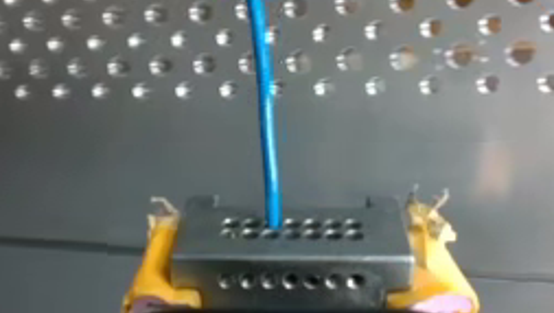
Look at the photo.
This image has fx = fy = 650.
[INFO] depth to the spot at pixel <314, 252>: 114mm
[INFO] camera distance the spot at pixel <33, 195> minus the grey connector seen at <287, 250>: 192mm
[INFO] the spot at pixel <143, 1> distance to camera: 274mm
